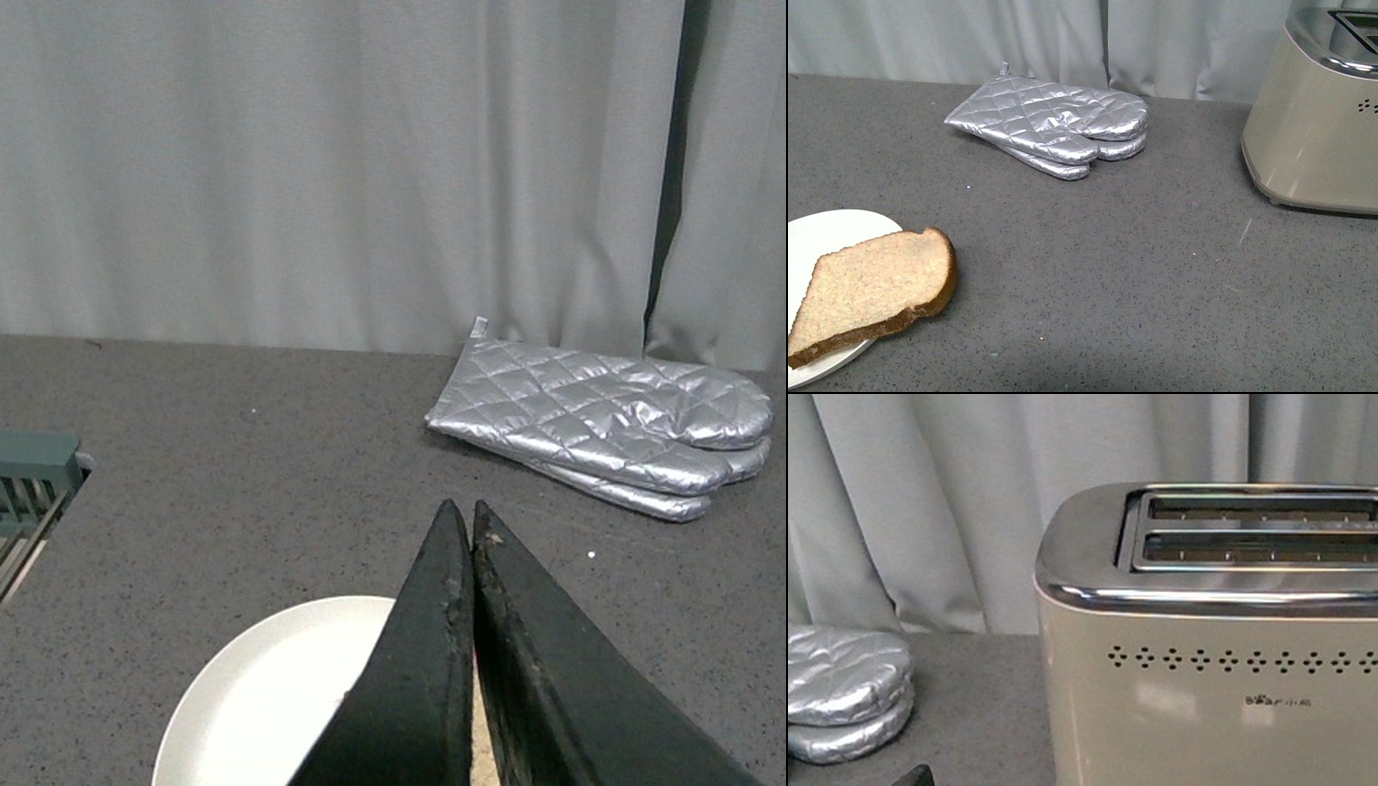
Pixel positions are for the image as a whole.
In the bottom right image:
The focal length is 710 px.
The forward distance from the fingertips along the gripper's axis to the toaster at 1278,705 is 21 centimetres.
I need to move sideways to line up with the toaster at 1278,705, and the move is 5 centimetres to the right.
